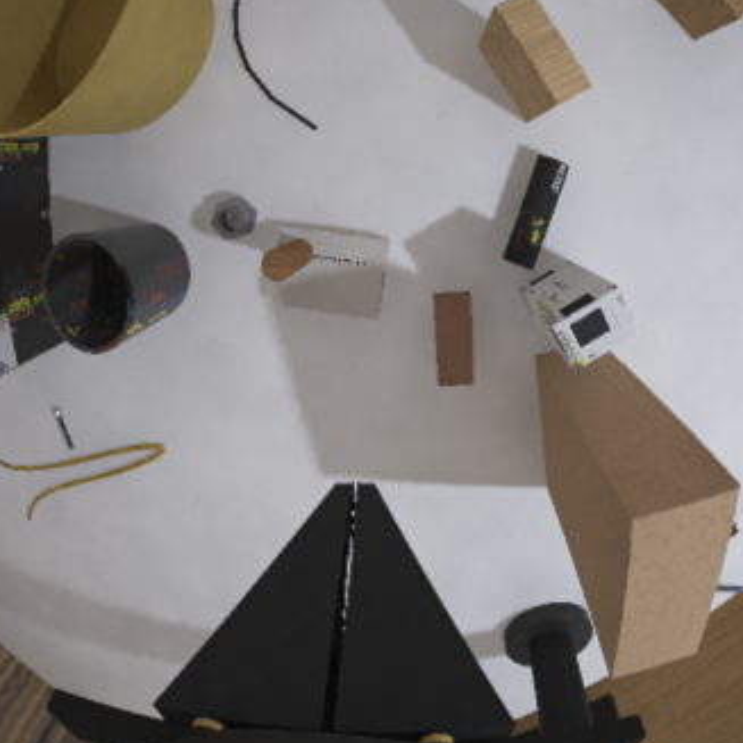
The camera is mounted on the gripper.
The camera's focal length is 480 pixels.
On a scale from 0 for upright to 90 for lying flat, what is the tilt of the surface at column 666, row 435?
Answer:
0°
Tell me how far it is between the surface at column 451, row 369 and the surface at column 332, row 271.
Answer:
0.100 meters
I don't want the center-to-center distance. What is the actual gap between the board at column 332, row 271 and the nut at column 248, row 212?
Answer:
0.021 meters
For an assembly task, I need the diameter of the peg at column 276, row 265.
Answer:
0.018 meters
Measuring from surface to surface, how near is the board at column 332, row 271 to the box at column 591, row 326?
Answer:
0.088 meters
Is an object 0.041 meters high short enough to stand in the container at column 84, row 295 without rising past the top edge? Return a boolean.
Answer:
True
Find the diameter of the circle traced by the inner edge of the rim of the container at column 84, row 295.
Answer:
0.068 meters
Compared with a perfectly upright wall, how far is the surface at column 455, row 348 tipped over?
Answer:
90°
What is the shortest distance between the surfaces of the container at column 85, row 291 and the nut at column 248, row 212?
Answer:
0.032 meters
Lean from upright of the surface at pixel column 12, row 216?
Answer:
0°
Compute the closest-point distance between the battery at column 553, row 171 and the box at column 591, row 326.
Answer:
0.009 meters
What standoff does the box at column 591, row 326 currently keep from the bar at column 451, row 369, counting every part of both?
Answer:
0.033 meters
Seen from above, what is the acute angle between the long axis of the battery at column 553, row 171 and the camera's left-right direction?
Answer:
73°
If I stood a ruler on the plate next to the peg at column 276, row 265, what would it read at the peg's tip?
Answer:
0.051 meters
